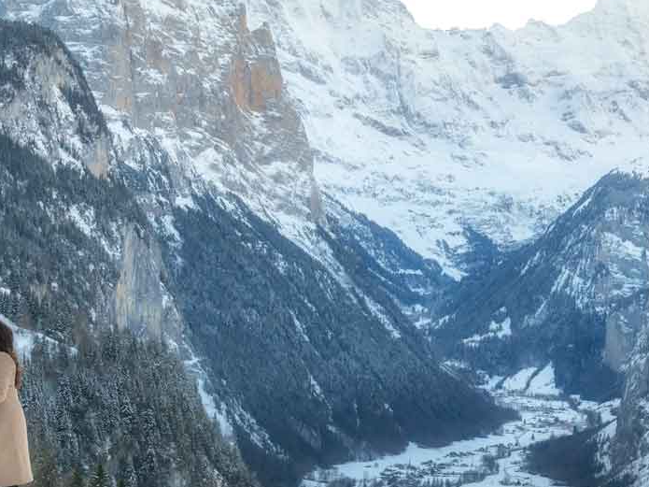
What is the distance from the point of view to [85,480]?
152ft

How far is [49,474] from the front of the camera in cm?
5319

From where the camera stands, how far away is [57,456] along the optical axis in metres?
77.1

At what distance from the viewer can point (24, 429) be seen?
14.9m

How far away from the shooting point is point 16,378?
14747 millimetres
